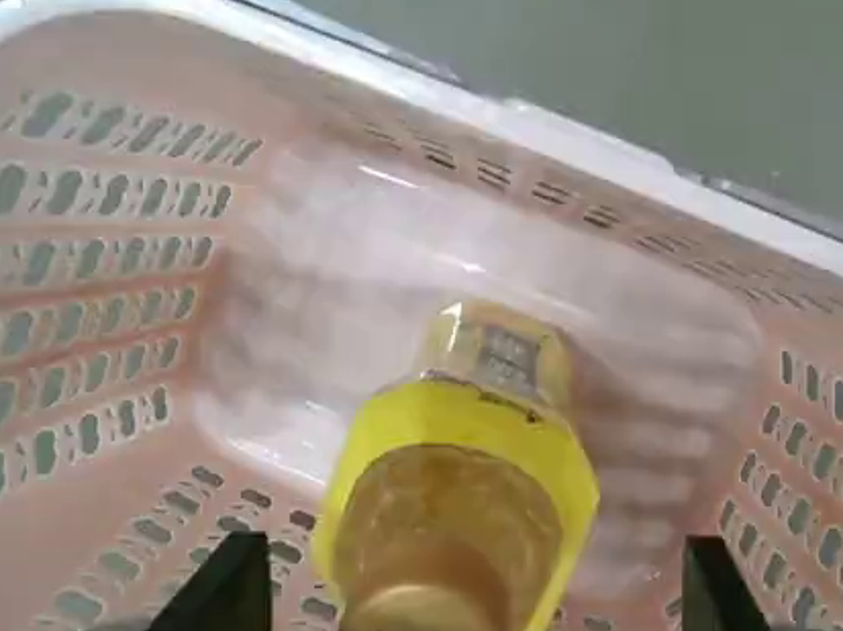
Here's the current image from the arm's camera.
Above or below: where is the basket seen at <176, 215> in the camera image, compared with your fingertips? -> Above.
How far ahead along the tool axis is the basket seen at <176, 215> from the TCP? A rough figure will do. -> About 0.14 metres.
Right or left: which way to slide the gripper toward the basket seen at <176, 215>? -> Left.
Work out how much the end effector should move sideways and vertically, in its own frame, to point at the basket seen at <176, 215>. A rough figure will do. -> Left 0.12 metres, up 0.06 metres.
